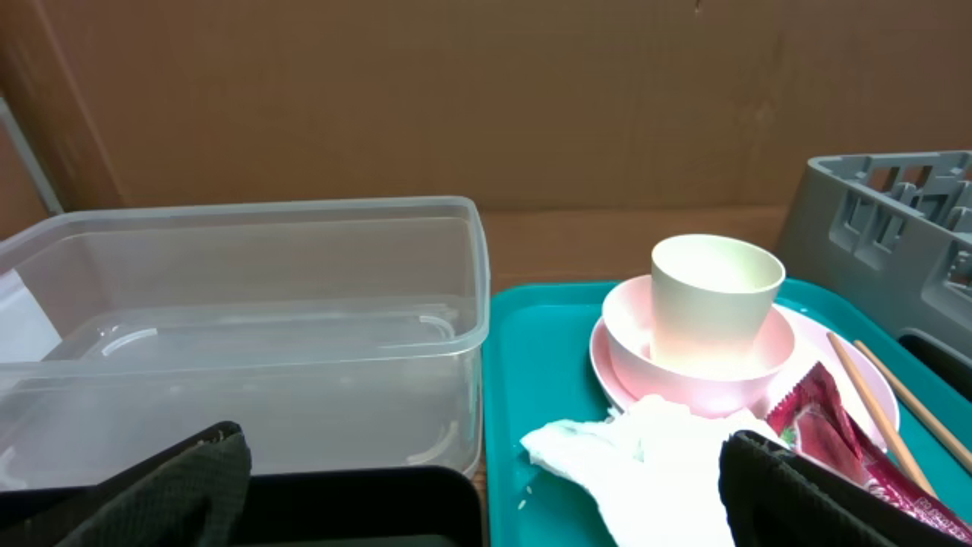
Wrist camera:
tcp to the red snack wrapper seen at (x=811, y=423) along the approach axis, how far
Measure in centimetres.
Approx. 13.2cm.

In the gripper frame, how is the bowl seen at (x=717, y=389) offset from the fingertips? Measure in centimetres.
Move the gripper 13.2cm right, 11.1cm down and 15.4cm forward.

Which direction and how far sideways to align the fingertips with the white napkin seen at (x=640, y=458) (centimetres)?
Probably 8.3cm right.

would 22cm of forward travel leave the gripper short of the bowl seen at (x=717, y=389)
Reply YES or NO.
NO

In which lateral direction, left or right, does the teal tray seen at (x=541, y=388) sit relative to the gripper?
Looks like right.

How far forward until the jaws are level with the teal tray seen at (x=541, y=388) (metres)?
0.201m forward.

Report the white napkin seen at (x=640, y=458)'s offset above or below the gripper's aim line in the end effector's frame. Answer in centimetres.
Move the gripper 13.4cm down.

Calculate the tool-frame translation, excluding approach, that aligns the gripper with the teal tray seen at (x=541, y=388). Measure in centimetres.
Move 3.7cm right and 14.8cm down.

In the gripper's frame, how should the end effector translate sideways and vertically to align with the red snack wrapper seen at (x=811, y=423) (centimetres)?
Go 17.6cm right and 11.7cm down.

